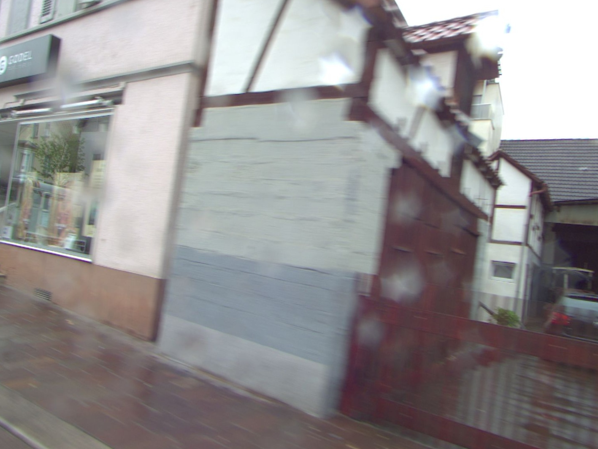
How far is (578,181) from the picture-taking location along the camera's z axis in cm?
2251

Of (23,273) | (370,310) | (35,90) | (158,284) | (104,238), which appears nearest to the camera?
(370,310)

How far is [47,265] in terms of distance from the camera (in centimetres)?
653

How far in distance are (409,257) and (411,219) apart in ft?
2.27

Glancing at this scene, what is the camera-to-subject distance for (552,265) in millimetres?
20483

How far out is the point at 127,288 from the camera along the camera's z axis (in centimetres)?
547

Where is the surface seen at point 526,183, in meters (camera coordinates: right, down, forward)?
(7.65, -1.29, 14.25)

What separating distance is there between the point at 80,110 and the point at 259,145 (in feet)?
13.3

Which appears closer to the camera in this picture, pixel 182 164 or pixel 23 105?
pixel 182 164

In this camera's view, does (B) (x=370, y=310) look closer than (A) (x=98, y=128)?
Yes

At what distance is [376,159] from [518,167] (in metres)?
12.3

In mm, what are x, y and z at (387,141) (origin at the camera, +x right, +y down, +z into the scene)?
(926, -834, 4407)

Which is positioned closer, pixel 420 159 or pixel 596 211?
pixel 420 159

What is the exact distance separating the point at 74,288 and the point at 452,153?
597 centimetres

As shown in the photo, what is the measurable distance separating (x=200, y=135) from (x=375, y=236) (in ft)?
7.58

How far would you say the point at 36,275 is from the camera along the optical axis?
21.8 ft

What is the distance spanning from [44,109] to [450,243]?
734cm

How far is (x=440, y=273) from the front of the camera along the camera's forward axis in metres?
6.53

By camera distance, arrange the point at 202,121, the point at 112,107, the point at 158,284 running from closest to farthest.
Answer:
1. the point at 202,121
2. the point at 158,284
3. the point at 112,107

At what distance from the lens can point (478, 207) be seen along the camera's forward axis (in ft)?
26.9

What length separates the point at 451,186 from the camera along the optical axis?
21.5 ft

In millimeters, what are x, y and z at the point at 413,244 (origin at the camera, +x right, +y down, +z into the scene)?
(1463, 247, 5363)

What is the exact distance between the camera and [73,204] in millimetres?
7367
